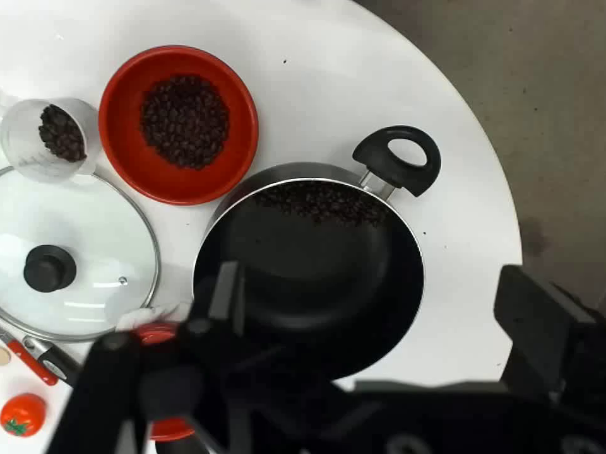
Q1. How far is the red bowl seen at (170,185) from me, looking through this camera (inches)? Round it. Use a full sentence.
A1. The distance between the lens and the red bowl seen at (170,185) is 19 in.

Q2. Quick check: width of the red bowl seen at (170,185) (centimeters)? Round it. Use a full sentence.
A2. For the red bowl seen at (170,185), the width is 15 cm.

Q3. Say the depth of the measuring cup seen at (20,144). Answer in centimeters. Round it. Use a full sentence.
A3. The distance between the lens and the measuring cup seen at (20,144) is 52 cm.

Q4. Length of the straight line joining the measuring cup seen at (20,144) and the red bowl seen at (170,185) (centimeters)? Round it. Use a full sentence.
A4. Measured in 3D, the distance from the measuring cup seen at (20,144) to the red bowl seen at (170,185) is 20 cm.

